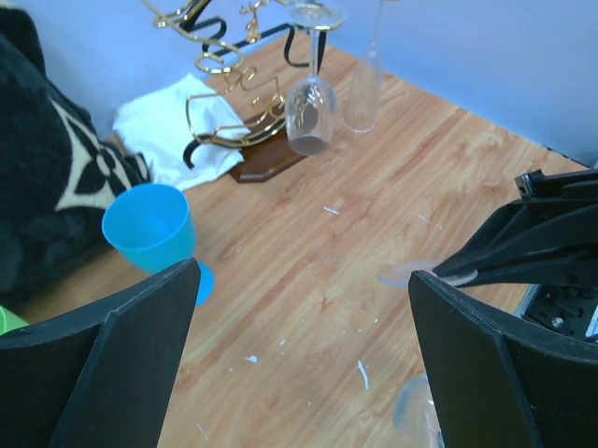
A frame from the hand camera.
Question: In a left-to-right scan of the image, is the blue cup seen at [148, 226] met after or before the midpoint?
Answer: before

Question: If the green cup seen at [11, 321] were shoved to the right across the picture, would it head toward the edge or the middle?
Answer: the middle

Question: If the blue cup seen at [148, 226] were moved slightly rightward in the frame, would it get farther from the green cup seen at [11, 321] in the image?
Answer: yes

